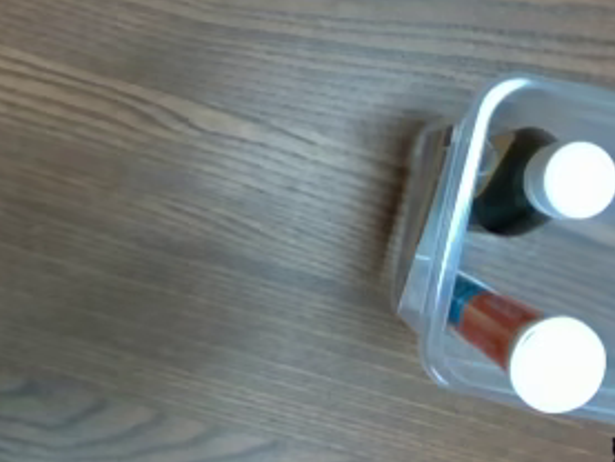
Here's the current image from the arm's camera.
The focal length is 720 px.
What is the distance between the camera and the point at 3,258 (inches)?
About 13.9 in
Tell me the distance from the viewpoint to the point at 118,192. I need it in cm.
About 36.1 cm
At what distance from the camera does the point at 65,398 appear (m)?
About 0.365 m
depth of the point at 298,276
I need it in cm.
About 37.9 cm
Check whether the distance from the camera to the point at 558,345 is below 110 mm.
No
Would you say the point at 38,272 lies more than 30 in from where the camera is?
No
